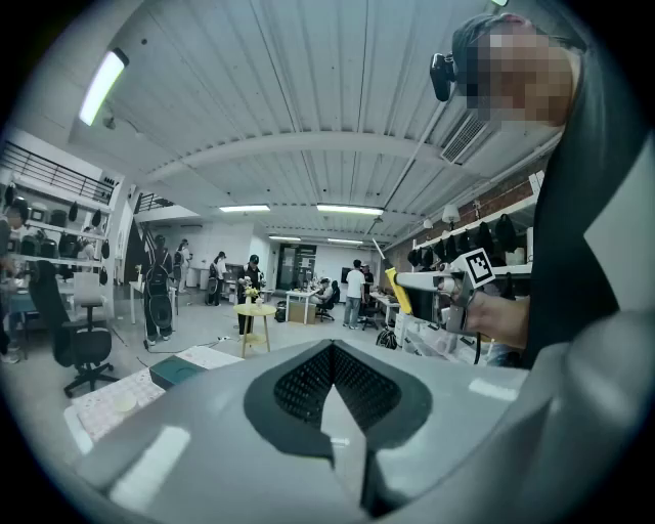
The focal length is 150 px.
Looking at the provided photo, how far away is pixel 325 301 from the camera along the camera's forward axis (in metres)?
4.072

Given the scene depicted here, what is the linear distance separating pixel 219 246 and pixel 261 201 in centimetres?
227.8

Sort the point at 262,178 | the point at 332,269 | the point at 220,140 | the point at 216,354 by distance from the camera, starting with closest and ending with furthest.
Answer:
the point at 216,354
the point at 220,140
the point at 262,178
the point at 332,269

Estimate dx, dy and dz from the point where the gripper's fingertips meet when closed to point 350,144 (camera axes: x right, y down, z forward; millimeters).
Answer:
(237, -1354, 1349)

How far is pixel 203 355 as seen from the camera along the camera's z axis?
616mm

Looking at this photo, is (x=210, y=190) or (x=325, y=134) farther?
(x=210, y=190)

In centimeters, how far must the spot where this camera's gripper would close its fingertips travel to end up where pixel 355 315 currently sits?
381.6

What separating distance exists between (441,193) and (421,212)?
3.043 feet

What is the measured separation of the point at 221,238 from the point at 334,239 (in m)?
3.619

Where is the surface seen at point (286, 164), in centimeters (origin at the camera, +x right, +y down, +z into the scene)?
(-63.9, -149.4, 207.9)

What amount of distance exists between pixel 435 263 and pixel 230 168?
3.410 m

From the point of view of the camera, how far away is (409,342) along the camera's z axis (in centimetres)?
187.3

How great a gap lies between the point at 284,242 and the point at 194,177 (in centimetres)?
314.4

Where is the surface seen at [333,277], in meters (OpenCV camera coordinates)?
(0.159, 0.502, 5.058)

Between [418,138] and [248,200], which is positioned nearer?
[418,138]

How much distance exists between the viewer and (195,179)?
227.5 centimetres

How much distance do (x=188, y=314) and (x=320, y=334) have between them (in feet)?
9.721

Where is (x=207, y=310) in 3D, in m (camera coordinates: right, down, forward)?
(-2.999, 1.193, 3.185)

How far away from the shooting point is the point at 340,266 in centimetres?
505.5

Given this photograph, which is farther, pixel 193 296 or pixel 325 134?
pixel 193 296

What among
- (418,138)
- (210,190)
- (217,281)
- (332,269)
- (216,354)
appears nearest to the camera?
(216,354)

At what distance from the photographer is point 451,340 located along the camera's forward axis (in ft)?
3.687

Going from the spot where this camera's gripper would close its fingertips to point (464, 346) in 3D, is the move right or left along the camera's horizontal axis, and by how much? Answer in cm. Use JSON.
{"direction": "right", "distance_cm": 120.8}

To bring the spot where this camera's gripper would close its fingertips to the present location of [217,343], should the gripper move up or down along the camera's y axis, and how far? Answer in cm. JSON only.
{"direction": "down", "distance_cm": 119.3}

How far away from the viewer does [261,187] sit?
2800mm

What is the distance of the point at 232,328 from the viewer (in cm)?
258.3

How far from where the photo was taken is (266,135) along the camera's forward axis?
4.950 ft
